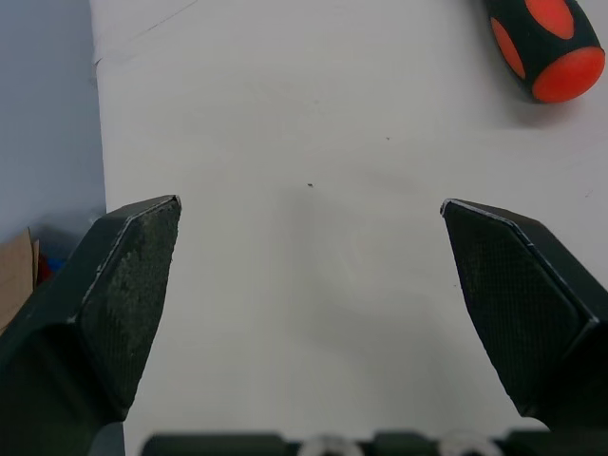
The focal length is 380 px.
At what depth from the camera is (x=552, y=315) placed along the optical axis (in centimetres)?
6.1

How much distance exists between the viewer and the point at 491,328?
0.253 feet

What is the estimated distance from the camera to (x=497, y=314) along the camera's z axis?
2.96 inches

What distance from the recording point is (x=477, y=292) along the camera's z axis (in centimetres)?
8.3

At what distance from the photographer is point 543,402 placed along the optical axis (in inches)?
2.52

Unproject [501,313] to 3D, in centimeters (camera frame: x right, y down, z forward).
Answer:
(4.0, 1.8, 7.4)

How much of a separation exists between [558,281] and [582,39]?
12.1cm

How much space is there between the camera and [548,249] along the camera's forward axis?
66mm

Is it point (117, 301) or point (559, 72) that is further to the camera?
point (559, 72)

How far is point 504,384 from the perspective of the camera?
0.072 meters

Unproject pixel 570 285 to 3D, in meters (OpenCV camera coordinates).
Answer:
(0.043, 0.010, 0.060)

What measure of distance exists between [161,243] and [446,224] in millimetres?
73

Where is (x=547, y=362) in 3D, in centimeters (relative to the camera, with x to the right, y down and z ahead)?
(4.1, 2.3, 6.2)

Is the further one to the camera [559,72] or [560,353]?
[559,72]

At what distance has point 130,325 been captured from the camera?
68 mm

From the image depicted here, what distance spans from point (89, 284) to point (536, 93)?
16.4 centimetres

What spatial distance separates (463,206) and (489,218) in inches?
0.52

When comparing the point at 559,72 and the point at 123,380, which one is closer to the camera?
the point at 123,380

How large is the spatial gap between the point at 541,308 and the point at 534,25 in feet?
0.433

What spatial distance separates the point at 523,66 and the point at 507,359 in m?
0.126

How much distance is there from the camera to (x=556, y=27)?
0.138m
